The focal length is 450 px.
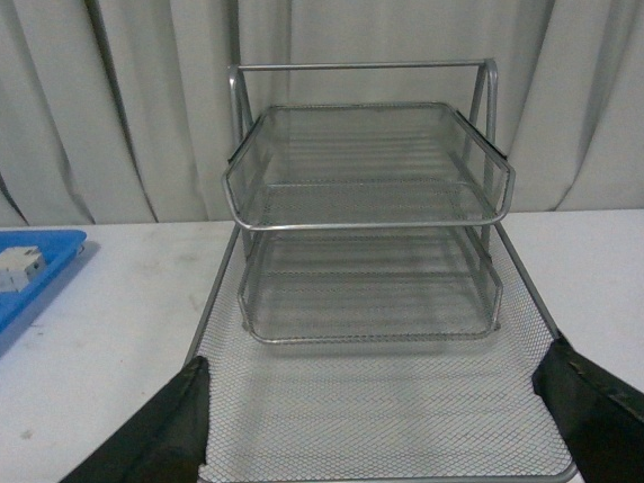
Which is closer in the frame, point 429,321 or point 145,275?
point 429,321

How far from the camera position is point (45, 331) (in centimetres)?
51.7

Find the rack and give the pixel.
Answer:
[372, 275]

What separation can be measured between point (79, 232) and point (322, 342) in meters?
0.422

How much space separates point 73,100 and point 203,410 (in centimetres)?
65.8

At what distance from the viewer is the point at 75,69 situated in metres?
0.600

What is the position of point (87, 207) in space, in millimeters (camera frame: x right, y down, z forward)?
(-380, -55, 723)

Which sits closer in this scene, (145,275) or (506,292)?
(506,292)

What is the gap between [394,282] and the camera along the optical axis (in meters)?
0.578

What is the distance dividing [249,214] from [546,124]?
1.565 feet

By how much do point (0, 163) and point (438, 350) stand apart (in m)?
0.683

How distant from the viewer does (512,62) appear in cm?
61.7

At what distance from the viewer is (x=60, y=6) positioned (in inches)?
22.16

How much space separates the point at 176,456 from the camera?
0.080 metres

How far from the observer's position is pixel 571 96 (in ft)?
2.065

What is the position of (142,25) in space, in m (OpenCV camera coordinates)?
(-0.232, -0.279, 0.584)

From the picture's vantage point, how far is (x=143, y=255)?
0.659m

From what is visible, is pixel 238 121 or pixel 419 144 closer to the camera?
pixel 238 121
